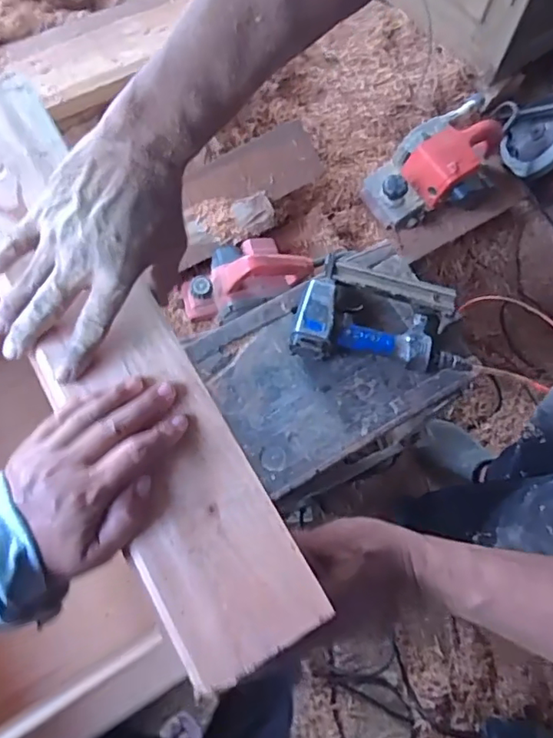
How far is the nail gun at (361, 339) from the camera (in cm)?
80.8
